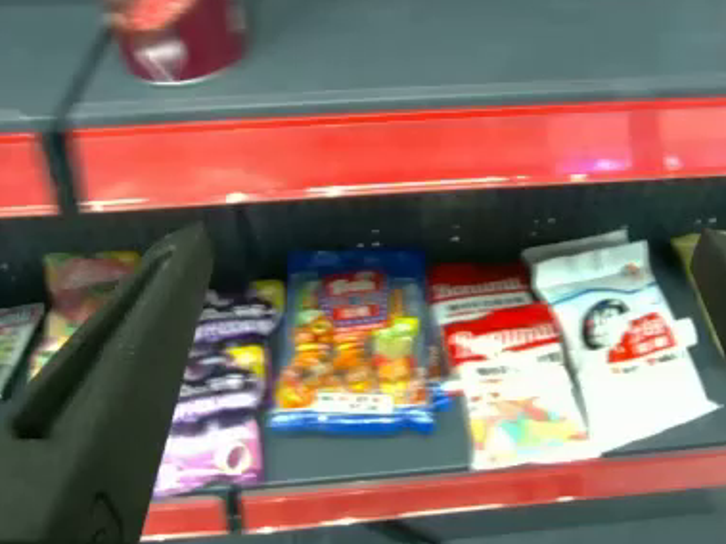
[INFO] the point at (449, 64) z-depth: 33.1 cm
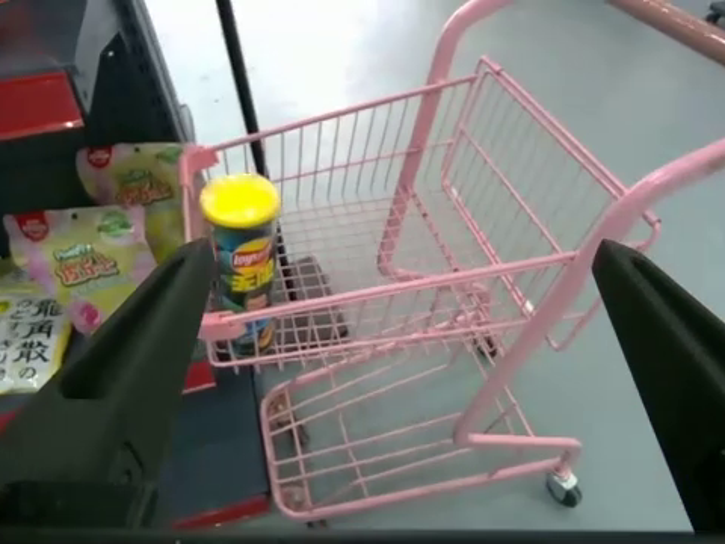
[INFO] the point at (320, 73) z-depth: 234.8 cm
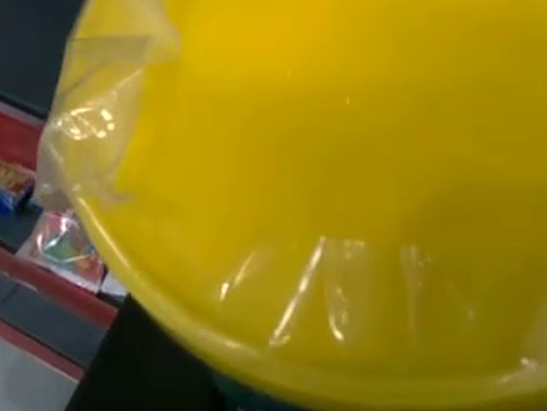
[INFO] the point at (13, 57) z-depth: 41.9 cm
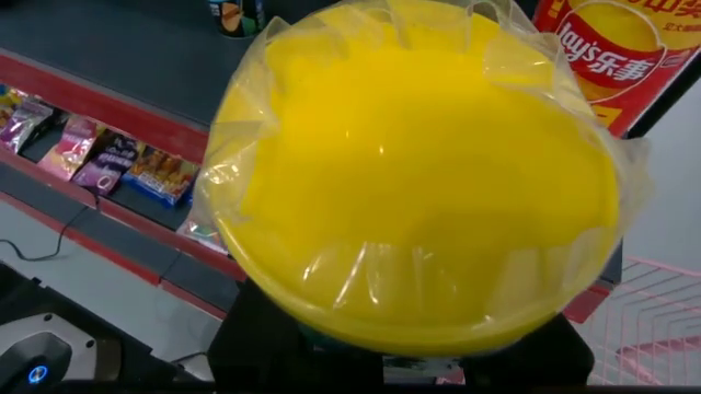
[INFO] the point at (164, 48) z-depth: 44.4 cm
